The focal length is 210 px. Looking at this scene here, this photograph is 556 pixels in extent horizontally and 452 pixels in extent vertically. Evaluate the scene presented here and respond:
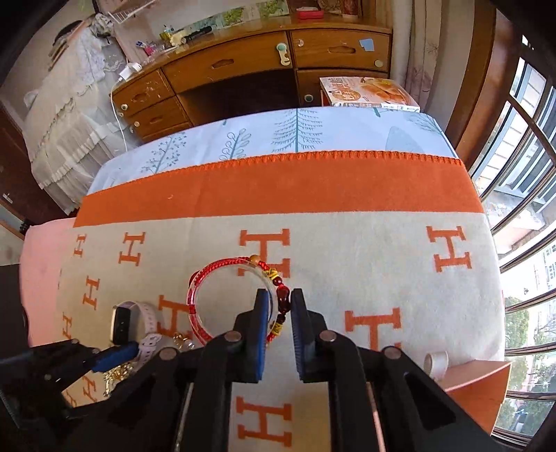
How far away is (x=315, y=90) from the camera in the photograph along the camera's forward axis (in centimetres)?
63.1

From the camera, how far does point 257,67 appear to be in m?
0.56

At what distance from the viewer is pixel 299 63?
21.03 inches

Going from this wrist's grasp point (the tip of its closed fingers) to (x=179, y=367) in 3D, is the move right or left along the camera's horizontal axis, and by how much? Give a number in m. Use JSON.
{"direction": "left", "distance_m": 0.037}

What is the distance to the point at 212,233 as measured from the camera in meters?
0.20

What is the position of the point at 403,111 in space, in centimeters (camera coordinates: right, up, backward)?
(18.8, 19.2, -23.4)

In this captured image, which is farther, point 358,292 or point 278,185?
point 278,185

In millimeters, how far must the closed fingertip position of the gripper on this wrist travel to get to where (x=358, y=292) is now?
66

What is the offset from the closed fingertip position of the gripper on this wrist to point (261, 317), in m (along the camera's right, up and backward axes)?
(-0.009, 0.002, 0.040)

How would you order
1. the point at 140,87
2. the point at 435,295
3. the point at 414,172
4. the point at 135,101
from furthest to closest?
the point at 135,101, the point at 140,87, the point at 414,172, the point at 435,295

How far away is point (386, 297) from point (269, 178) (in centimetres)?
15.9

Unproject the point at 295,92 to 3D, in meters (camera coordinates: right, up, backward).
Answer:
(0.066, 0.565, -0.673)

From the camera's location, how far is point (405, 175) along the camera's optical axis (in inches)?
7.35

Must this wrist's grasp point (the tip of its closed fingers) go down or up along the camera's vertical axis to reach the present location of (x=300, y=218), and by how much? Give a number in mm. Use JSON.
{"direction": "up", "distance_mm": 55}

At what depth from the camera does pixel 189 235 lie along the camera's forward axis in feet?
0.67

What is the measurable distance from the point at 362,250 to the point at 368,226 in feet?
0.08

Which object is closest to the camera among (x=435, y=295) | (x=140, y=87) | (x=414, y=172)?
(x=435, y=295)

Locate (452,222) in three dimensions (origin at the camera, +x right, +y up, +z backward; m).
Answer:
(0.172, 0.017, -0.157)

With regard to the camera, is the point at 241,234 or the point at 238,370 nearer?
the point at 238,370

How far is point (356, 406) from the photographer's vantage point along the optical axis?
43 mm

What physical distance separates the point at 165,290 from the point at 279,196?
0.15 m

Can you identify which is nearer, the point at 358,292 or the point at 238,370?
the point at 238,370

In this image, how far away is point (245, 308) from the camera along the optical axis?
0.544ft

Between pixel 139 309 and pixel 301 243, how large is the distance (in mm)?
183

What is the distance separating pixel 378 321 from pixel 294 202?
0.13m

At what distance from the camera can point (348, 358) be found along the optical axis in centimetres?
6.4
